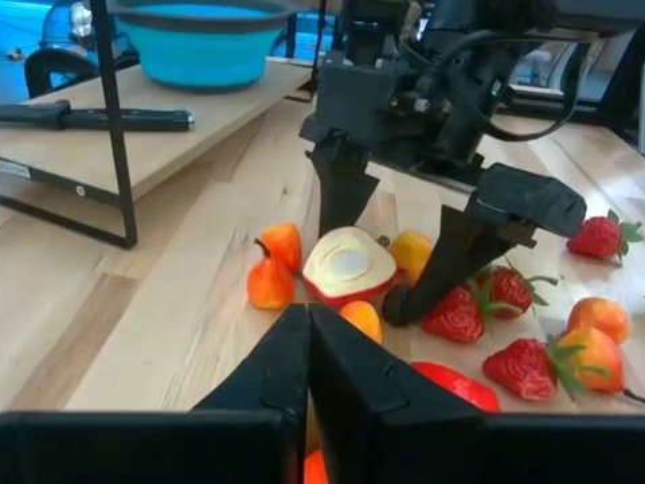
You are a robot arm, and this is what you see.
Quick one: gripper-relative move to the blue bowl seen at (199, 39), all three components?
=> Move 8.4 cm left, 10.1 cm up and 37.1 cm forward.
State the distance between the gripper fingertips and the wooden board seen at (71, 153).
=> Close to 30.5 cm.
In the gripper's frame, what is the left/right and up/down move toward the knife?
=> Move the gripper 20.5 cm left and 3.5 cm up.
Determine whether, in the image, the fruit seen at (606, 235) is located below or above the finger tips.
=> In the image, the fruit seen at (606, 235) is above the finger tips.
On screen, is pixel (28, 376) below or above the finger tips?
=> Pixel (28, 376) appears below the finger tips in the image.
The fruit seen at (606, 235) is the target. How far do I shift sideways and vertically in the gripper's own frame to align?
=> The sideways and vertical offset from the gripper's axis to the fruit seen at (606, 235) is 25.4 cm right and 5.4 cm down.
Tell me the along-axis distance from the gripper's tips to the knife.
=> About 29.5 cm.
